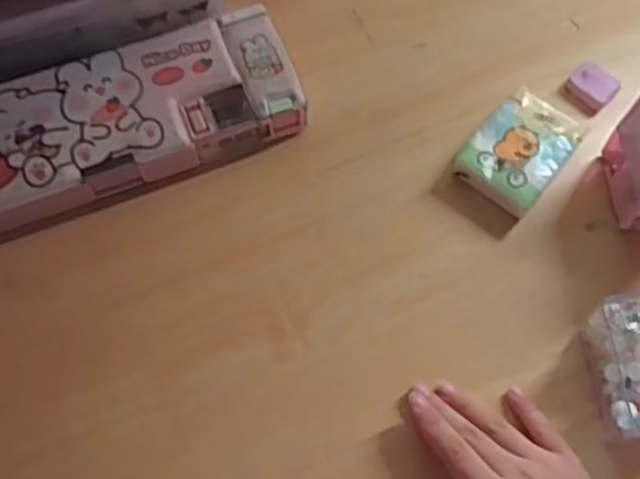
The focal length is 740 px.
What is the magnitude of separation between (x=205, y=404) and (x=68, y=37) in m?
0.239

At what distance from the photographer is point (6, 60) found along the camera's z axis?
0.450 meters

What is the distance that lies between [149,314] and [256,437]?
0.093 meters

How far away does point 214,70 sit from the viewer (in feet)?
1.501

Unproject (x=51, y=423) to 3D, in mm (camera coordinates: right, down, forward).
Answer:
(-145, 99, 413)

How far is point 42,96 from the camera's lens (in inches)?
17.80

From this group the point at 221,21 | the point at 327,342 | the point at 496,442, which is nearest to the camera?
the point at 496,442

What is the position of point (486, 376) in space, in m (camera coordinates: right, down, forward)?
(0.096, 0.078, 0.426)

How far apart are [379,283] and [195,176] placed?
0.136 meters

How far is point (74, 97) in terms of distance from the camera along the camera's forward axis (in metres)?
0.452

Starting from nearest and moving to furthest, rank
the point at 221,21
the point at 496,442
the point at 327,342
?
the point at 496,442, the point at 327,342, the point at 221,21

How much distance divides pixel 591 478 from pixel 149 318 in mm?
259

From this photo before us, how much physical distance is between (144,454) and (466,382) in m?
0.181

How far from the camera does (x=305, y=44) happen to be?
0.496 metres

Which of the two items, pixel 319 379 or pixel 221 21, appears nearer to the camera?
pixel 319 379

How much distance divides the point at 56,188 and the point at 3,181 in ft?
0.101

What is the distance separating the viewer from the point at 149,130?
0.444m

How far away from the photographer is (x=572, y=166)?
47.3cm

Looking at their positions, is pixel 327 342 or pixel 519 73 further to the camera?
pixel 519 73

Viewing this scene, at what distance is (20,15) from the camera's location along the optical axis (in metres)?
0.435

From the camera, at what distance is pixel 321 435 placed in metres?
0.410

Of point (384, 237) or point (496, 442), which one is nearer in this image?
point (496, 442)

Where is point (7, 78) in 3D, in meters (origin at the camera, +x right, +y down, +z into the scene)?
(-0.194, -0.100, 0.458)
